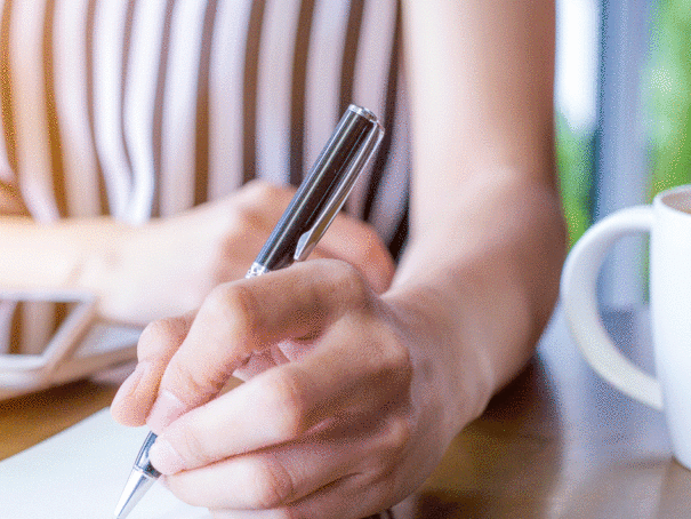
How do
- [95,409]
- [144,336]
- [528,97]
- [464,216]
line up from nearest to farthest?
[144,336], [95,409], [464,216], [528,97]

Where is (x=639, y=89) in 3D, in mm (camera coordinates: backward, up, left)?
(-2532, 418, -723)

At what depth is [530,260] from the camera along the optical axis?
67 cm

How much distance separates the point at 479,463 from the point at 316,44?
581 mm

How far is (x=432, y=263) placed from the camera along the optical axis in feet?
2.01

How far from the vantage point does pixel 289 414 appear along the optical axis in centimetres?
36

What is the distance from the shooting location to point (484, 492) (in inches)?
19.4

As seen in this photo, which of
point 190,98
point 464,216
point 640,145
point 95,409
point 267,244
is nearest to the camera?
point 267,244

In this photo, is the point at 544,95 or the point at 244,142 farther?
the point at 244,142

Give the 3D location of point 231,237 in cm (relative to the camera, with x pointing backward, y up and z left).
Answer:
(-78, 2, 9)

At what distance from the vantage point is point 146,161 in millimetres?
1045

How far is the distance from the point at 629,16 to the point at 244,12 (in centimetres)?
175

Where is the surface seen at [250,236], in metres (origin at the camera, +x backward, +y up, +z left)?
(-0.79, 0.02, 0.08)

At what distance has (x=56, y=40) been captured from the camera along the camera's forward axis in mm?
1050

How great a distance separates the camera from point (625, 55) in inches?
99.7

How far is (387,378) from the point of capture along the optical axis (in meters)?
0.41

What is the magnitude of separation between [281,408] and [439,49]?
0.58 m

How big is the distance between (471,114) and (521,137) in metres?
0.05

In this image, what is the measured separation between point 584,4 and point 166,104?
1.72 m

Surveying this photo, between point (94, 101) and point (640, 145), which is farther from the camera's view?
point (640, 145)

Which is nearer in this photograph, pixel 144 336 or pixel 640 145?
pixel 144 336

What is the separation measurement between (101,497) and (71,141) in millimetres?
709

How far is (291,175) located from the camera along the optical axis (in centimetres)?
104
